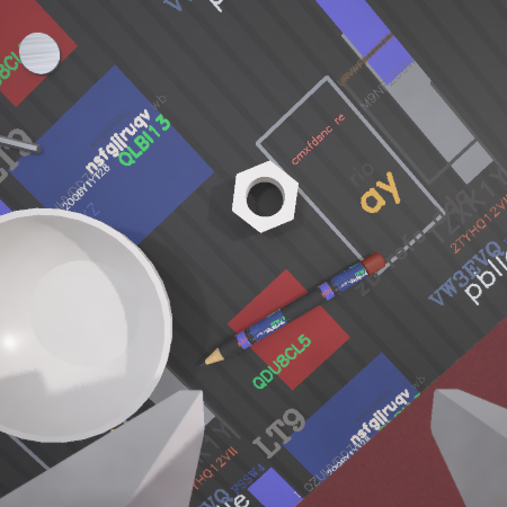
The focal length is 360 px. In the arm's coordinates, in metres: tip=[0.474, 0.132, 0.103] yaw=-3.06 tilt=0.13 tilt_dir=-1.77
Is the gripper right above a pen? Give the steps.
Pen: at (296, 308)
Spot straight below the gripper: (286, 311)
Gap right in the picture ≈ 0.006 m
Gap up in the picture ≈ 0.003 m
Picture right, in the arm's axes = (cos(yaw), sin(yaw)) = (cos(-3.06), sin(-3.06)) = (-0.997, -0.082)
Picture up, in the arm's axes = (-sin(yaw), cos(yaw)) = (0.082, -0.997)
Move = gap right × picture right + gap up × picture up = 0.006 × (-0.997, -0.082) + 0.003 × (0.082, -0.997) = (-0.006, -0.003) m
Target = tip + move = (0.474, 0.132) + (-0.006, -0.003) = (0.468, 0.129) m
Distance to move = √((-0.006)² + (-0.003)²) = 0.007 m
Lined up (within 0.02 m)? 0.007 < 0.02, so yes
